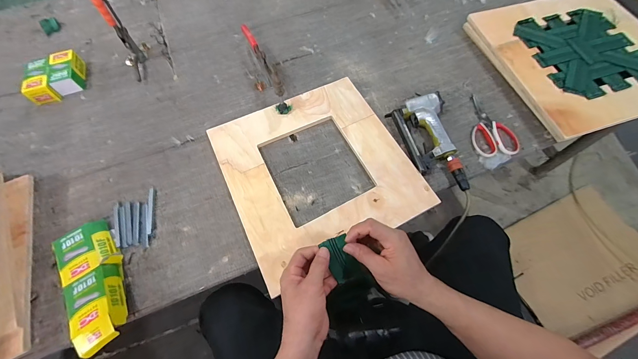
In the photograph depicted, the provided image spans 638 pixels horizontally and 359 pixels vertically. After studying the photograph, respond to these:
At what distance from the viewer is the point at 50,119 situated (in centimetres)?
76.8

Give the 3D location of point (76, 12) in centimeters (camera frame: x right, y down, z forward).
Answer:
(-82.8, -57.1, 95.4)

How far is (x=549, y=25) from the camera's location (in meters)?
0.765

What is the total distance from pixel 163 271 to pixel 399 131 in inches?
24.22

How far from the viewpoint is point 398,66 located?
79.3 centimetres

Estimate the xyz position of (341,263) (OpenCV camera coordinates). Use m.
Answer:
(0.037, 0.134, 0.448)

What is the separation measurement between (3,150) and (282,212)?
0.761 m

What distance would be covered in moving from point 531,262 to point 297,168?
0.966 m

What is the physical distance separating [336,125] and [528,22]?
2.015 feet

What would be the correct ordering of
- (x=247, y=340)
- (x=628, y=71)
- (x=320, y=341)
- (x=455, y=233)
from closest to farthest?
1. (x=320, y=341)
2. (x=247, y=340)
3. (x=455, y=233)
4. (x=628, y=71)

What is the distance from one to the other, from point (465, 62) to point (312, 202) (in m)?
0.615

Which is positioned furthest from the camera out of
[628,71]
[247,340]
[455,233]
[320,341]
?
[628,71]

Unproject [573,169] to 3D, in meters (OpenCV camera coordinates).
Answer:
(1.056, -0.040, 1.161)

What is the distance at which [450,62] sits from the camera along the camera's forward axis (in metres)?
0.785

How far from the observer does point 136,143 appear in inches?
28.60

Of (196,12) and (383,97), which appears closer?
(383,97)

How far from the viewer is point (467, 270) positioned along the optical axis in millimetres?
564

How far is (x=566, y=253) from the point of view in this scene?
102.9 centimetres

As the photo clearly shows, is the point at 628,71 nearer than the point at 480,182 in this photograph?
Yes

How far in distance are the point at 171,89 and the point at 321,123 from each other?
1.480ft

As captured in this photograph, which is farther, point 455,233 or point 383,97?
point 383,97

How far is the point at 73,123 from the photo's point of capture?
2.479ft

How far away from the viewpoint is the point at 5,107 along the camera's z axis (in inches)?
31.14
